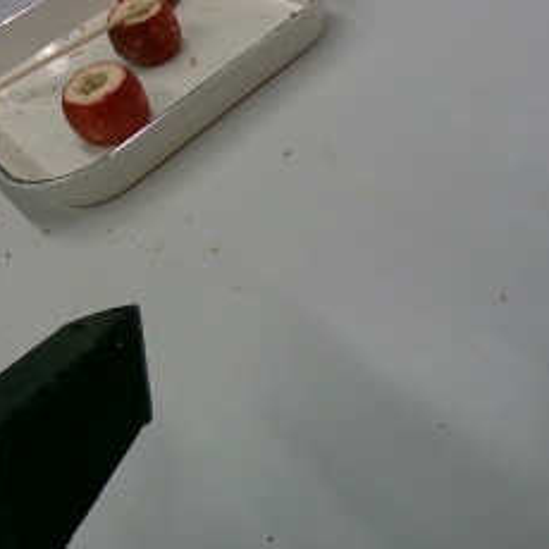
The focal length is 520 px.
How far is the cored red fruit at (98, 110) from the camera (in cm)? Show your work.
Physical size ≈ 2.9 cm
Edge pixels: (77, 132), (133, 76)
Apparent size = √((133 − 77)² + (132 − 76)²) = 79 px
Depth = focal length × physical size ÷ apparent size = 520 × 2.9 ÷ 79 = 19.1 cm
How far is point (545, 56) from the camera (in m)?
0.180
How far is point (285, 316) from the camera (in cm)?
14.1
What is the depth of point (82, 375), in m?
0.071
